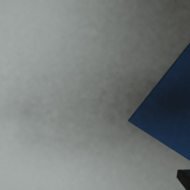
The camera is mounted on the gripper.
How much distance separates the camera from the spot at (x=130, y=136)? Reply in plain English.
The camera is 15.1 centimetres from the spot at (x=130, y=136).
How far away does the spot at (x=101, y=54) sit from the point where this was shot? Reply in plain English.
About 13.0 centimetres.
what's the real distance the spot at (x=69, y=171) to the spot at (x=168, y=132)
Reply in plain English.
It comes to 8.7 centimetres.
How far off is the spot at (x=135, y=60) from whoever took this picture? Reply in plain English.
It's about 13.4 centimetres away.
Depth reading at the spot at (x=140, y=120)? Reply in plain English.
The spot at (x=140, y=120) sits about 14.5 centimetres away.
From the camera, how far is the spot at (x=69, y=171)? Reply in plain English.
About 15.5 centimetres from the camera.
Give the depth of the spot at (x=5, y=105) relative to the camera. Reply in plain English.
That's 13.3 centimetres.
